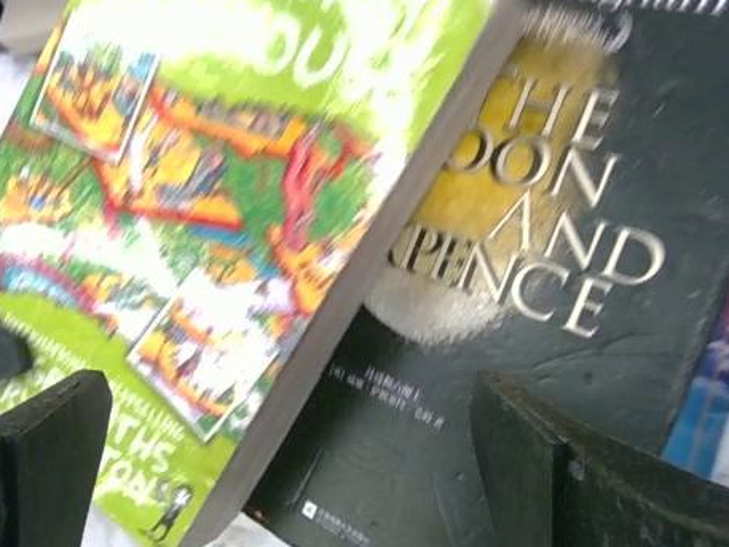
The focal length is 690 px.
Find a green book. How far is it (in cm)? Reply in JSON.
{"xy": [279, 45], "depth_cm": 20.1}
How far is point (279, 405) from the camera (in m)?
0.212
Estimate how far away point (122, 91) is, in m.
0.218
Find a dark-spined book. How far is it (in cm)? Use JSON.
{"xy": [567, 254], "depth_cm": 19.6}
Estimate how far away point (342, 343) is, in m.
0.229
